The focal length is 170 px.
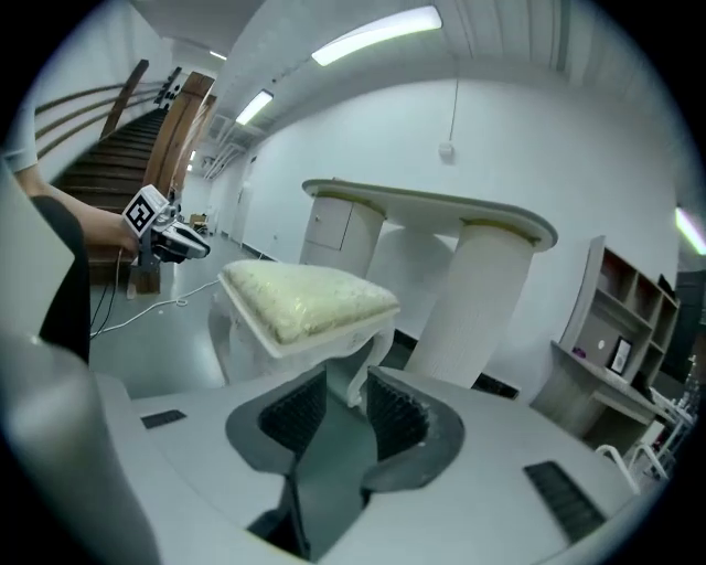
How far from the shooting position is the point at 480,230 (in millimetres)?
430

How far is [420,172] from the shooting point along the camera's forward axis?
93.1 centimetres

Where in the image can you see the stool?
(310, 297)

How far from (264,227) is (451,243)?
229.2 cm

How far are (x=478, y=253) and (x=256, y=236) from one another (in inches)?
106.09

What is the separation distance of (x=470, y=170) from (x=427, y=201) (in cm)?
65.7

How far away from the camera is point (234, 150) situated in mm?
3226

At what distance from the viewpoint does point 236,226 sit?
299.1cm

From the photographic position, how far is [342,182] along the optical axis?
609 mm

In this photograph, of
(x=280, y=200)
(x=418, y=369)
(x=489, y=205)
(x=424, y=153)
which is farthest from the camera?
(x=280, y=200)

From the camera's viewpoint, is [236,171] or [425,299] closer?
[425,299]

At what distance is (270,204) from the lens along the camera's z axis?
2.07 meters

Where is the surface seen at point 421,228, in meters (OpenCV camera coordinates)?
(0.402, -0.300, 0.892)

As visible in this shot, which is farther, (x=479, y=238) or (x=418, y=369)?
(x=418, y=369)

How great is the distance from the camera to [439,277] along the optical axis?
908 mm

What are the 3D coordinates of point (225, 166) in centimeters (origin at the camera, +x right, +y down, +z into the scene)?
(-452.9, -414.0, 441.2)

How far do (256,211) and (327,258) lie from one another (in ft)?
7.86

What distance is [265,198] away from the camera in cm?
220.7
